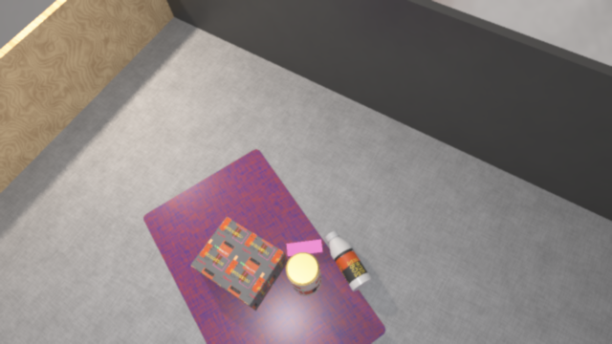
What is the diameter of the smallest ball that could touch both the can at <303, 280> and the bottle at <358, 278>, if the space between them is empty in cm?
4.0
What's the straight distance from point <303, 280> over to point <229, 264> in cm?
17.3
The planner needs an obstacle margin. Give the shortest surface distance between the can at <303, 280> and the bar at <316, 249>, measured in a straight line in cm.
2.3
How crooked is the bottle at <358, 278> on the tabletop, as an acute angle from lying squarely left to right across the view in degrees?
61
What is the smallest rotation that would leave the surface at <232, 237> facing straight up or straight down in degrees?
0
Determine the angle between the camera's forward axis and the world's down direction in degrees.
27
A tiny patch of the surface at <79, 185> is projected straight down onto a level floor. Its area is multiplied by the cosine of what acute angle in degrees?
0
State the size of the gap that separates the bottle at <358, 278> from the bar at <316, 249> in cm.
1.0
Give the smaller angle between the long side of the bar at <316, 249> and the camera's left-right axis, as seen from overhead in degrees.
6
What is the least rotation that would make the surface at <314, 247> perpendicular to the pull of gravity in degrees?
1
